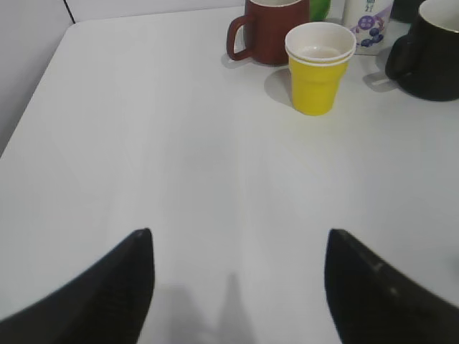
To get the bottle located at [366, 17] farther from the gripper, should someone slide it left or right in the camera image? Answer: right
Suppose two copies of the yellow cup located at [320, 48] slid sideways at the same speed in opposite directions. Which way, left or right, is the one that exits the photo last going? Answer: left
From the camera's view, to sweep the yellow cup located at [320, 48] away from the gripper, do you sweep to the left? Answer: no
